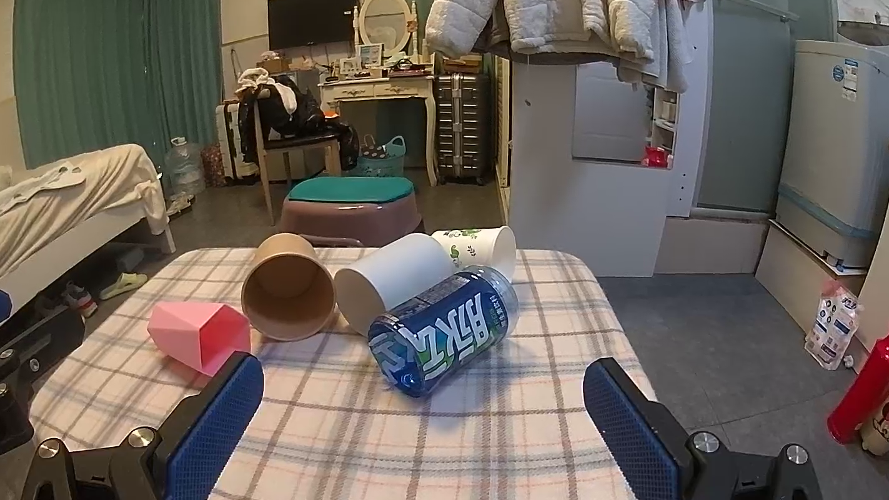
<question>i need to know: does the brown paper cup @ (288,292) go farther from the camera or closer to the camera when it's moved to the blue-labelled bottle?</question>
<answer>closer</answer>
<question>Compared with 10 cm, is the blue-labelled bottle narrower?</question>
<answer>yes</answer>
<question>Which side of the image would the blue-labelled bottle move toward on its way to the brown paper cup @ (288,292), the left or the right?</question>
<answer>left</answer>
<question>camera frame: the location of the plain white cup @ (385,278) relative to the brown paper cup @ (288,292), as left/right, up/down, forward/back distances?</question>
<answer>11.6 cm right; 2.4 cm up; 7.5 cm back</answer>
